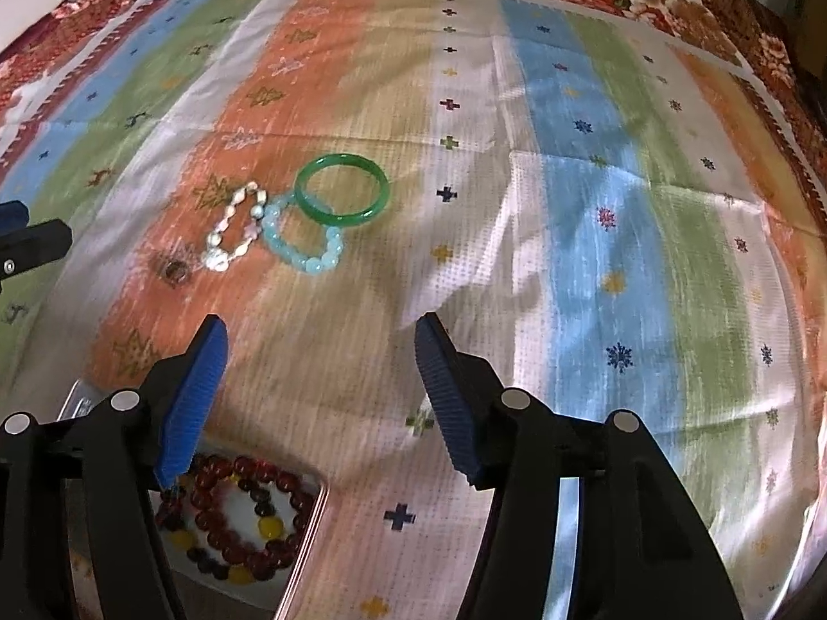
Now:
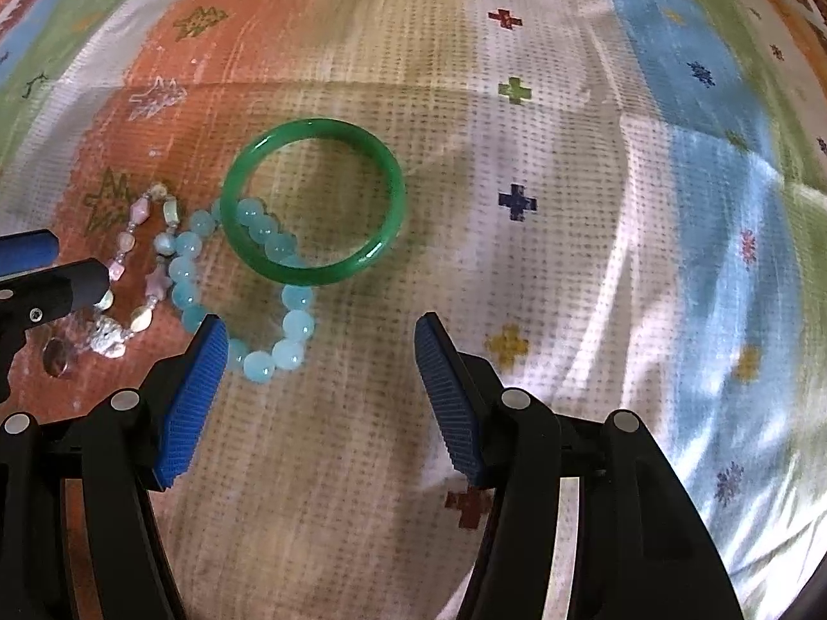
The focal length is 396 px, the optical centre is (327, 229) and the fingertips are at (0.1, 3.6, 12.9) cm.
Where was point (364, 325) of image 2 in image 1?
[368, 246]
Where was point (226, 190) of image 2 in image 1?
[296, 183]
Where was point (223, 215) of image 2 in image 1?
[295, 196]
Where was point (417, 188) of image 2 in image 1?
[395, 187]
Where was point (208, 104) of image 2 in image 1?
[277, 144]
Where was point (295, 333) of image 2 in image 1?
[333, 249]
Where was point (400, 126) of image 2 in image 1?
[387, 159]
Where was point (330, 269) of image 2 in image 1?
[352, 218]
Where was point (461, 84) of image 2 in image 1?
[420, 139]
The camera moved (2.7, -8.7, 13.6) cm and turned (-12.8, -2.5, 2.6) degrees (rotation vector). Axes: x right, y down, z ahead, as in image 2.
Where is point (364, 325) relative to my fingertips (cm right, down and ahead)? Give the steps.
Same point in image 1: (368, 246)
Lens distortion: small
Corrected for the turn = (368, 246) rotated by (12.8, 2.5, -2.6) degrees = (385, 154)
Parallax in y = 154 - 325 = -171 px
Pixels from centre = 154 - 229 = -75 px
Depth = (focal length · move down - pixels from centre · move ahead) / parallax = (396 · (-8.7) - (-75) · 13.6) / (-171) = (-3445.2 - (-1020)) / (-171) = -2425.2 / (-171) = 14.2 cm
Right of the camera = (x - centre x) · depth / focal length = (364 - 327) · 14.2 / 396 = 1.3 cm
Down from the camera = (y - centre y) · depth / focal length = (325 - 229) · 14.2 / 396 = 3.4 cm
From the fingertips = (right, down, depth) - fingertips = (1.3, 3.4, 14.2) - (0.1, 3.6, 12.9) = (1.2, -0.2, 1.3) cm
Would the fingertips close on that exact spot? maybe
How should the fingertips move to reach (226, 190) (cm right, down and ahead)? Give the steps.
Same point in image 1: (296, 183)
Lens distortion: small
Corrected for the turn = (296, 183) rotated by (12.8, 2.5, -2.6) degrees = (308, 91)
Parallax in y = 91 - 190 = -99 px
Pixels from centre = 91 - 229 = -138 px
Depth = (focal length · move down - pixels from centre · move ahead) / parallax = (396 · (-8.7) - (-138) · 13.6) / (-99) = (-3445.2 - (-1876.8)) / (-99) = -1568.4 / (-99) = 15.8 cm
Right of the camera = (x - centre x) · depth / focal length = (226 - 327) · 15.8 / 396 = -4.0 cm
Down from the camera = (y - centre y) · depth / focal length = (190 - 229) · 15.8 / 396 = -1.6 cm
From the fingertips = (right, down, depth) - fingertips = (-4.0, -1.6, 15.8) - (0.1, 3.6, 12.9) = (-4.1, -5.2, 2.9) cm
Would the fingertips close on that exact spot? no
